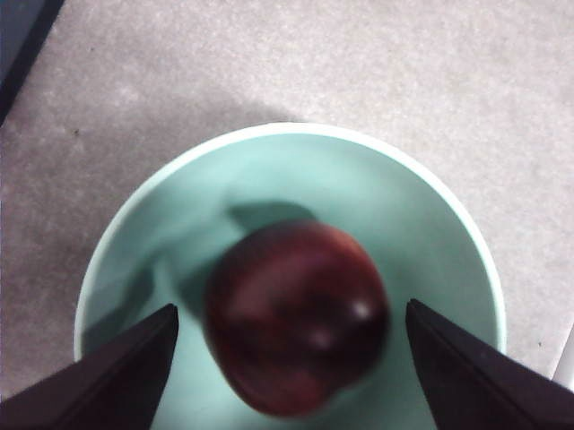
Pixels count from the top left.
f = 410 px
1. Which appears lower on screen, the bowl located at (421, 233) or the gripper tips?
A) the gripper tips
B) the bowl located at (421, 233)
A
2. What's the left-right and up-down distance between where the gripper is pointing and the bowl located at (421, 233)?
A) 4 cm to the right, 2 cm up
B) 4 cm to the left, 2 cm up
A
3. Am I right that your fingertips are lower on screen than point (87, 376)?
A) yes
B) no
B
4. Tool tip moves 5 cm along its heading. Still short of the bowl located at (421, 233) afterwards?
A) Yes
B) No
B
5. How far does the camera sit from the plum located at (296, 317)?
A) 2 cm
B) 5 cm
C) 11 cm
C
